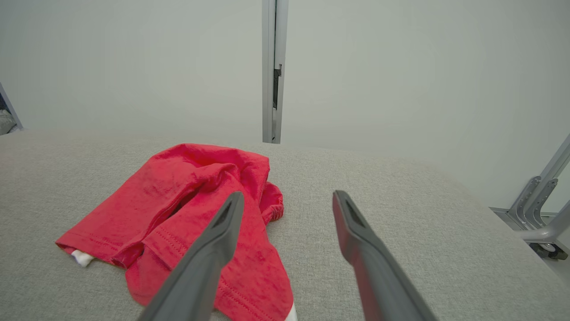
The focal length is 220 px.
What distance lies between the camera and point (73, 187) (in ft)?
0.89

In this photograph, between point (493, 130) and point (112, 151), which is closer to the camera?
point (112, 151)

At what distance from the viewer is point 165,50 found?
0.56 m

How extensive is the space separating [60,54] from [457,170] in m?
1.20

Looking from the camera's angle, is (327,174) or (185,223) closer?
(185,223)

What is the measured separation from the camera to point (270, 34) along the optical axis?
538 mm

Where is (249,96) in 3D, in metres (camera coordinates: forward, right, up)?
(0.589, -0.091, 0.169)

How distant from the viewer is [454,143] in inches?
24.33

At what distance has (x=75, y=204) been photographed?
24.6 cm

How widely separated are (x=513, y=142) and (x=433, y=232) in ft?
2.02

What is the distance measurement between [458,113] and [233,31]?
0.63 m

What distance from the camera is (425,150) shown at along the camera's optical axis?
0.63 m

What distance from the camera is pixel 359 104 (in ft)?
1.91

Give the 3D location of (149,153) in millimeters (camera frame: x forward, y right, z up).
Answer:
(352, -217, 9)

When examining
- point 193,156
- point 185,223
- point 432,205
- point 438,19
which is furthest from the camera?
point 438,19

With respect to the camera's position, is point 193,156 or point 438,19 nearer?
point 193,156

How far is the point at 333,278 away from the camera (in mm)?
202

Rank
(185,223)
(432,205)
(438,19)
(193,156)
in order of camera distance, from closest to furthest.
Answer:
(185,223) < (193,156) < (432,205) < (438,19)

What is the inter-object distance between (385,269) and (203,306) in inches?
2.15

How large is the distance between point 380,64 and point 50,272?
0.66m

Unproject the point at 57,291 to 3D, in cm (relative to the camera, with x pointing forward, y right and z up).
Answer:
(16.8, -18.5, -10.9)

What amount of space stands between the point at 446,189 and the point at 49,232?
1.717ft

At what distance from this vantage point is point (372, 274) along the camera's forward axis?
2.59 inches
